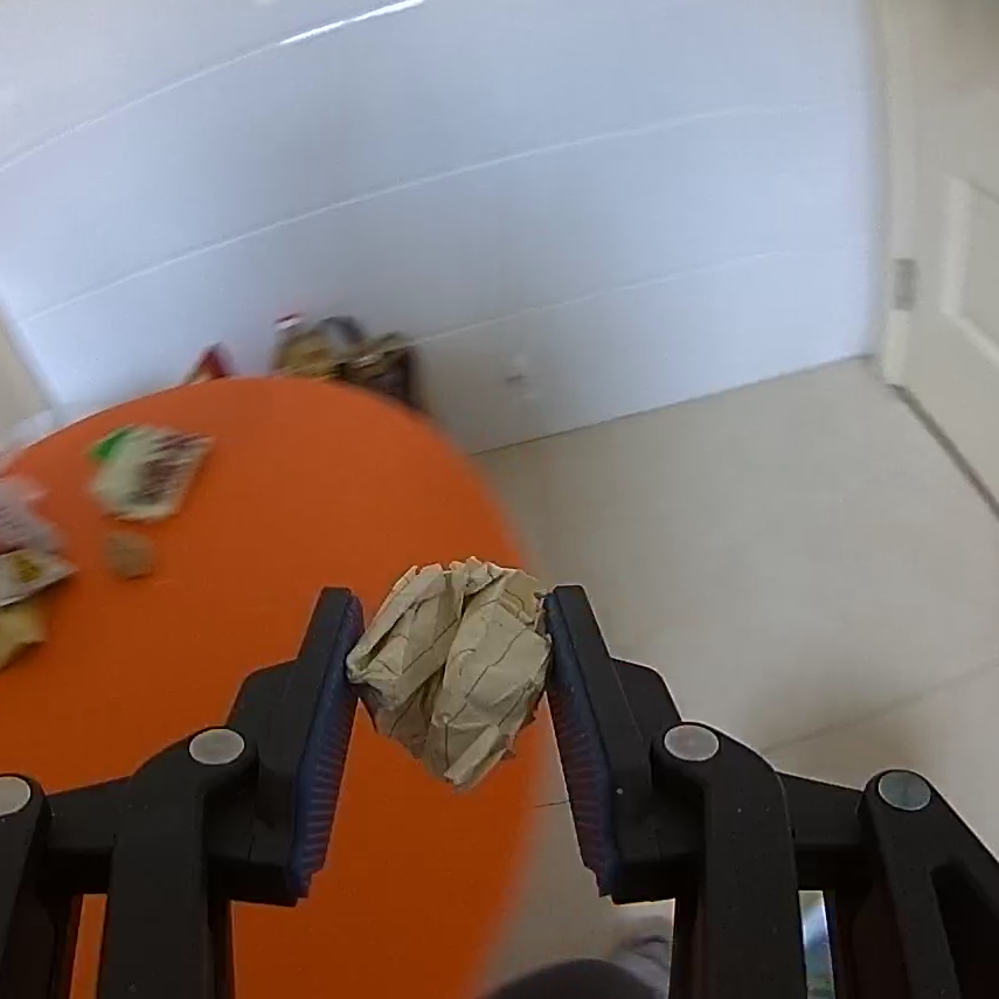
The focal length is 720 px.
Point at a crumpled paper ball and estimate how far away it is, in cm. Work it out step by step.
Location: (451, 668)
Endpoints: (378, 608), (535, 710)
Size in pixels = sqrt((535 - 378)^2 + (710 - 608)^2) = 187 px
Physical size: about 3.0 cm
Distance = focal length * physical size / size in pixels = 720 * 3.0 / 187 = 11.6 cm
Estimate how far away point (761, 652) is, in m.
0.989
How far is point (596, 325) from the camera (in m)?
1.383
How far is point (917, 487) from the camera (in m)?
1.125
